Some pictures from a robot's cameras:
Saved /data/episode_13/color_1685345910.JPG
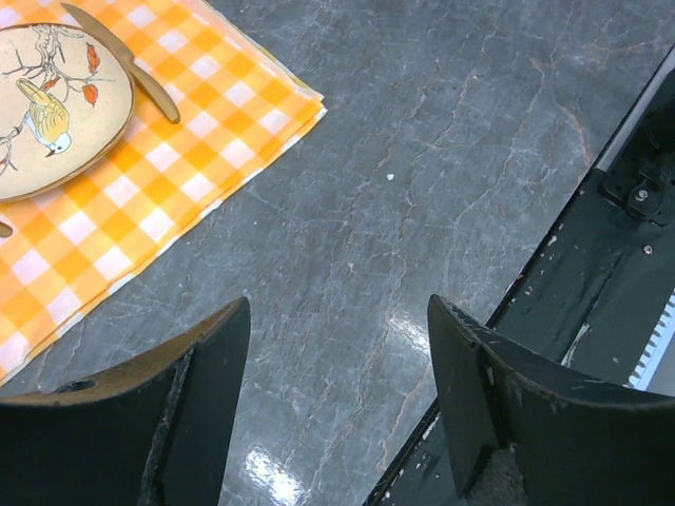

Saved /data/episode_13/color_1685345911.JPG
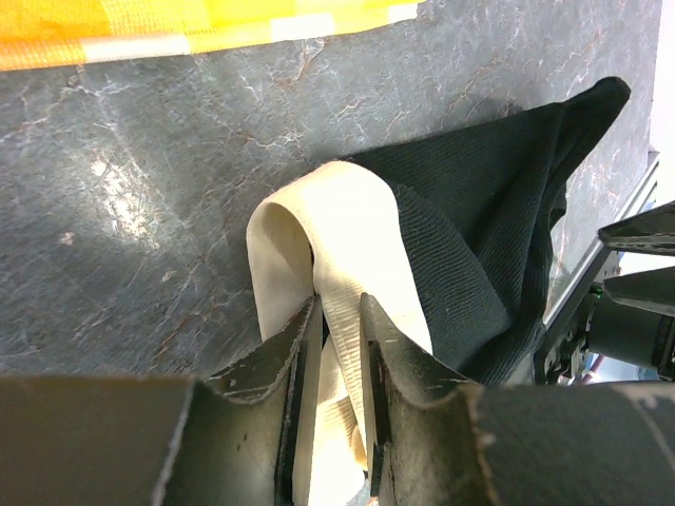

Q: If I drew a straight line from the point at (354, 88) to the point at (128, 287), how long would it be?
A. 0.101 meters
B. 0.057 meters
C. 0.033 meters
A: A.
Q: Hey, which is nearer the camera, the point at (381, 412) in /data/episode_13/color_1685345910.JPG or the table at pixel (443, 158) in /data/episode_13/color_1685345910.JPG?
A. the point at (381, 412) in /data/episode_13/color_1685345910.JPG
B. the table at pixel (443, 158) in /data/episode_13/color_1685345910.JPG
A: A.
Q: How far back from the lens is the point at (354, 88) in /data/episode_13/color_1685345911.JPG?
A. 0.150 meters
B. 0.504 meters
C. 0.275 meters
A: A.
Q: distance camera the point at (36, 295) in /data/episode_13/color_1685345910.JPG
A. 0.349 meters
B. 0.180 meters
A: A.
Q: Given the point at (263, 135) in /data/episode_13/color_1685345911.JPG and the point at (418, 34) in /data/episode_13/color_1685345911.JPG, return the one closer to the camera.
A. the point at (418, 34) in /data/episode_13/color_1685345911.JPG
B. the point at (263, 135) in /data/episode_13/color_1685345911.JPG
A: B.
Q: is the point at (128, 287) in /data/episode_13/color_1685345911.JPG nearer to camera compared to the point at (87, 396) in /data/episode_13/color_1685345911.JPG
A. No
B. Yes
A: A.
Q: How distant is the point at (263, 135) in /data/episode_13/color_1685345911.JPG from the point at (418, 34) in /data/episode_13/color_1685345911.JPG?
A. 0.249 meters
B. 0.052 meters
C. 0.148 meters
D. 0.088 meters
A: D.
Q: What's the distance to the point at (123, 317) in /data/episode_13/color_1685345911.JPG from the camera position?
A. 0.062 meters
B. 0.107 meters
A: B.
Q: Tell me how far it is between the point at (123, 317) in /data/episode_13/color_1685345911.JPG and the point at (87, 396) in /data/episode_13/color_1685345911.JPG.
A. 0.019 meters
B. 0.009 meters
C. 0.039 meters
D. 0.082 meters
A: D.
